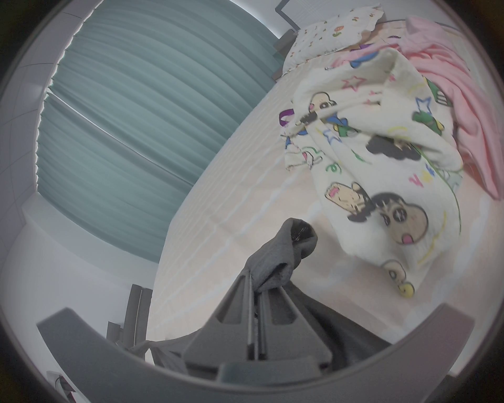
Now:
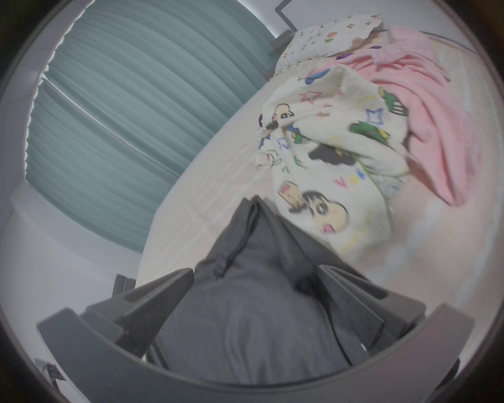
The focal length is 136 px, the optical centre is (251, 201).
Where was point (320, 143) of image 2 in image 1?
[374, 135]
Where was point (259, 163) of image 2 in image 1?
[290, 164]
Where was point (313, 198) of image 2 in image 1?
[389, 202]
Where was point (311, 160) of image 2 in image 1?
[373, 155]
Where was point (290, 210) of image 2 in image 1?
[349, 218]
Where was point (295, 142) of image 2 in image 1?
[340, 135]
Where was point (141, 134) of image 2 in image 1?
[151, 144]
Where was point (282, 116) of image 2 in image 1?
[321, 106]
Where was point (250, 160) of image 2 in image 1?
[275, 161]
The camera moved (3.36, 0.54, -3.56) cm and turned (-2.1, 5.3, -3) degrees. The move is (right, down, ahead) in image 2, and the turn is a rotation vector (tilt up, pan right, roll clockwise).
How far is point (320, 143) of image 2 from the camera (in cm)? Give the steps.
Same point in image 1: (374, 135)
Lens distortion: too large to triangulate
Depth by eye ≈ 13.5 cm
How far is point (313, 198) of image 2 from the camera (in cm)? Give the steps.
Same point in image 1: (389, 202)
Lens distortion: too large to triangulate
Depth by eye ≈ 11.4 cm
